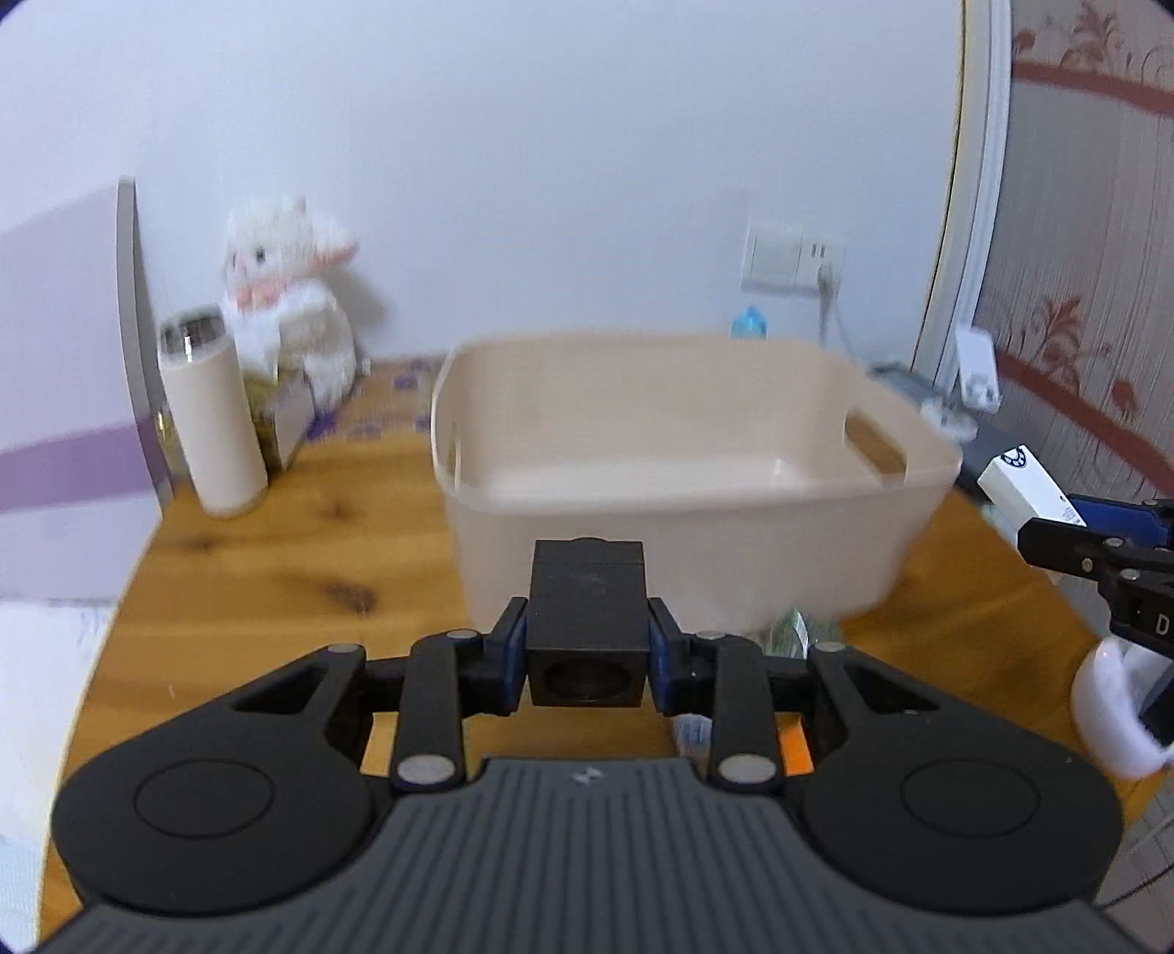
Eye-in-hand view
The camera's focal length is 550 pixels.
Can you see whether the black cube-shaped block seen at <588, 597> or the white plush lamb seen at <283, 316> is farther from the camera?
The white plush lamb.
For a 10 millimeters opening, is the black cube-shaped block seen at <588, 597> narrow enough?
No.
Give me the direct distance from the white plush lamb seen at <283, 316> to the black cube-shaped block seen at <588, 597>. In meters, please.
About 0.46 meters.
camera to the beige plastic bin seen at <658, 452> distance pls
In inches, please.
About 17 inches.
